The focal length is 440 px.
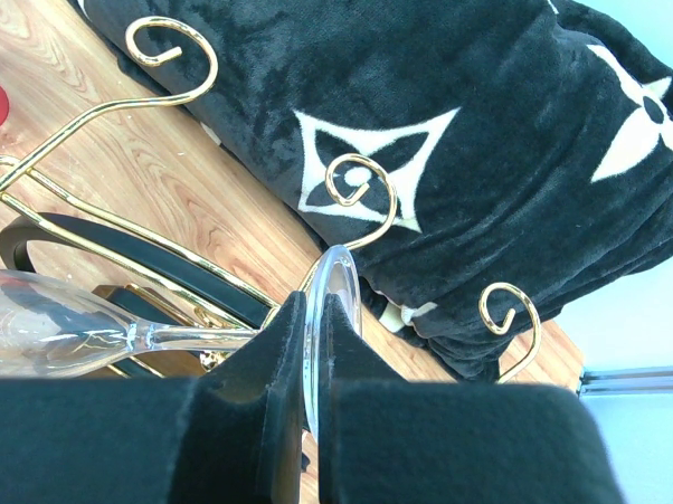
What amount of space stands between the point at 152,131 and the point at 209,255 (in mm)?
151

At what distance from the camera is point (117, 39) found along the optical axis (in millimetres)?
429

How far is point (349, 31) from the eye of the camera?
0.325m

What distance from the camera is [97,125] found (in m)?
0.443

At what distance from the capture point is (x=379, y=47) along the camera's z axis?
325mm

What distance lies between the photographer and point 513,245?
37.0 centimetres

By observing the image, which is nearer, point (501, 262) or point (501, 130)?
point (501, 130)

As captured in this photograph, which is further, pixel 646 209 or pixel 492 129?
pixel 646 209

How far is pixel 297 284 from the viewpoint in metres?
0.512

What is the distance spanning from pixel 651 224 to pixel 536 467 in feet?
1.460

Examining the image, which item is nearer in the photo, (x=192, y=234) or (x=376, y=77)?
(x=376, y=77)

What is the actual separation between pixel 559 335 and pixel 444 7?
2.019 ft

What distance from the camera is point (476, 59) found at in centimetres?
33.0

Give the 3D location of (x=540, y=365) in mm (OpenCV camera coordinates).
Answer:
(327, 183, 696)

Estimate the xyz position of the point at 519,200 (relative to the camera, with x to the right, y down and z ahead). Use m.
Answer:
(0.149, -0.042, 0.354)

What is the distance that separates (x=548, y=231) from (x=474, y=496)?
0.377 metres

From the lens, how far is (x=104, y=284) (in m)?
0.403

